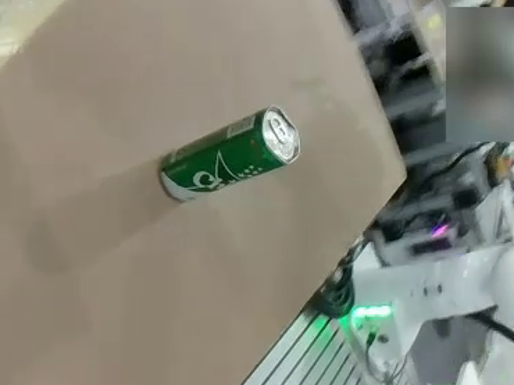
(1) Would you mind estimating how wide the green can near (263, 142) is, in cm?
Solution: roughly 4.7 cm
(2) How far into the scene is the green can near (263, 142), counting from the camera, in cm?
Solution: About 40.4 cm from the camera.
